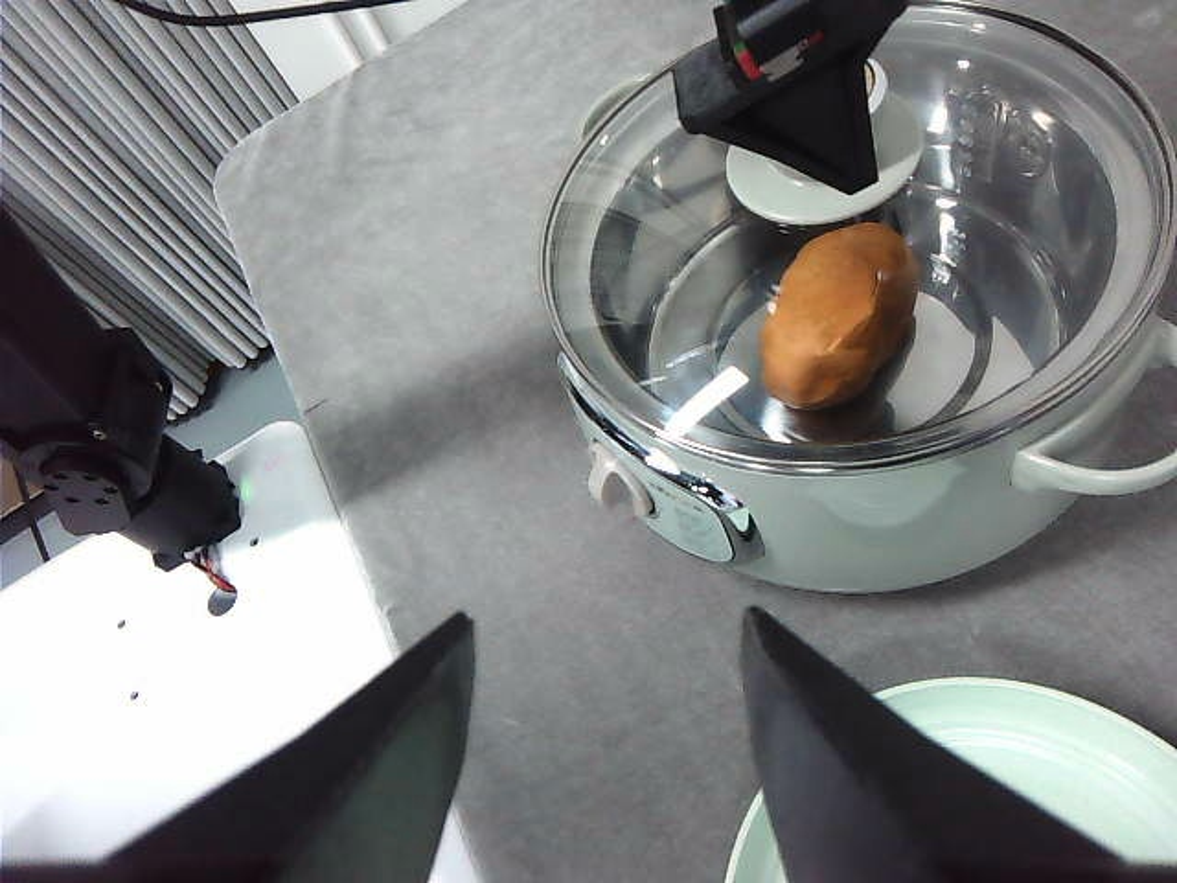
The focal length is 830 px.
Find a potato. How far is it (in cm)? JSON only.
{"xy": [843, 313], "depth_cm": 35.0}
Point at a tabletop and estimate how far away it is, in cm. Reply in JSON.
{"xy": [422, 241], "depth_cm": 60.3}
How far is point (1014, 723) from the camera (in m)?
0.335
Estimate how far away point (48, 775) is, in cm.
46.8
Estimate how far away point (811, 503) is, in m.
0.298
